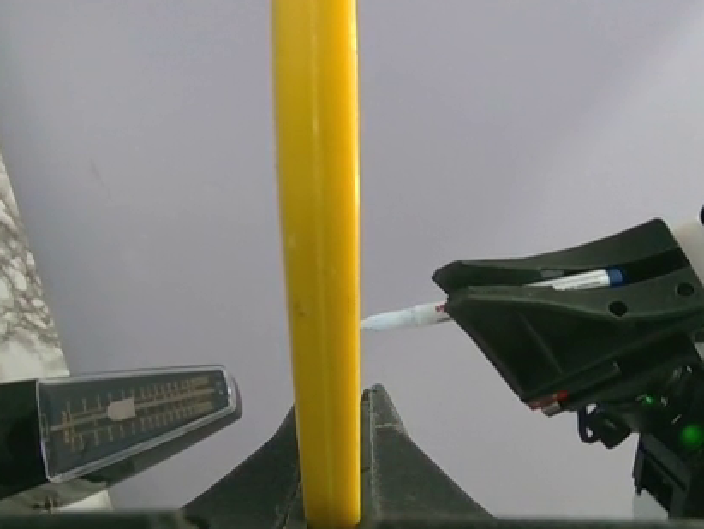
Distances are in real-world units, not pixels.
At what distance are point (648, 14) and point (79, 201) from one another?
68.7 cm

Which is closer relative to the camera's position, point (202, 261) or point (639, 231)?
point (639, 231)

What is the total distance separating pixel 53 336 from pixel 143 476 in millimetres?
187

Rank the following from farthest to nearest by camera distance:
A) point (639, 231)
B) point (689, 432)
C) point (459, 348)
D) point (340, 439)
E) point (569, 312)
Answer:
point (459, 348) > point (689, 432) > point (639, 231) > point (569, 312) > point (340, 439)

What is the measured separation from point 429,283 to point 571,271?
0.459 meters

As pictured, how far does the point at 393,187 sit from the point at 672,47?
14.32 inches

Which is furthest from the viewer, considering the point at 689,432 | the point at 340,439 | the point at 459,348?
the point at 459,348

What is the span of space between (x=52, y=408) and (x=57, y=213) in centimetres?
34.5

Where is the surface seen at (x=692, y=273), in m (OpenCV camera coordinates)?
(0.157, 0.004, 0.301)

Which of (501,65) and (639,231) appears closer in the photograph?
(639,231)

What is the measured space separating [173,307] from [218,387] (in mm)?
276

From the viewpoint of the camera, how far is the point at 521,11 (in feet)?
2.564

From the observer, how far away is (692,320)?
30.0 centimetres

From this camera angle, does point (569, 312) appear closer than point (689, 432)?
Yes

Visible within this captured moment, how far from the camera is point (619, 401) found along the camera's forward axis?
14.84 inches

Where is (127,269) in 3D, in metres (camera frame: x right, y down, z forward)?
(-0.254, 0.007, 0.773)

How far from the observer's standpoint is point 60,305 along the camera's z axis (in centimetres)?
76.5

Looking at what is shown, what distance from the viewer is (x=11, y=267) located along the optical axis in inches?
26.25

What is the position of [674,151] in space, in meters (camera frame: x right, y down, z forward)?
(0.374, -0.131, 0.771)

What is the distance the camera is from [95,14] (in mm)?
795

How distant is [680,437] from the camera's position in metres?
0.387

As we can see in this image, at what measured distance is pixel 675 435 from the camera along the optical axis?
388 mm

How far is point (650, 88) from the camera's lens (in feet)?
2.542
